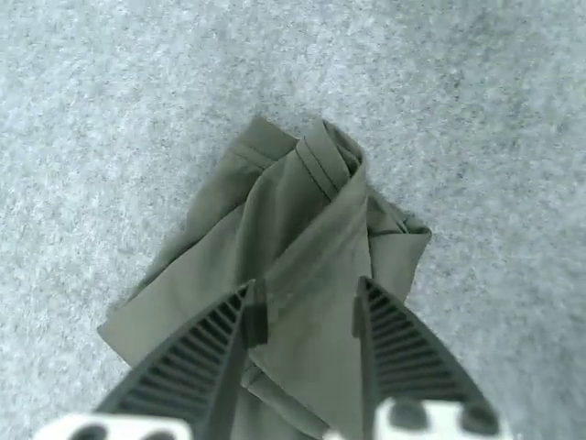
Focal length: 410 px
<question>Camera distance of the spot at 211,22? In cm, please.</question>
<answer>27.7</answer>
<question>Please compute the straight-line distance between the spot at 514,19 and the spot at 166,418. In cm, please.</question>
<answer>27.8</answer>
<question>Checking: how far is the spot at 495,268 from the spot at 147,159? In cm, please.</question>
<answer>21.9</answer>
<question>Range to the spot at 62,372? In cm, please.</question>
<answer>25.6</answer>
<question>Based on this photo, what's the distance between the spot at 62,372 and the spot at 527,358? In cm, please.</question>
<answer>26.9</answer>
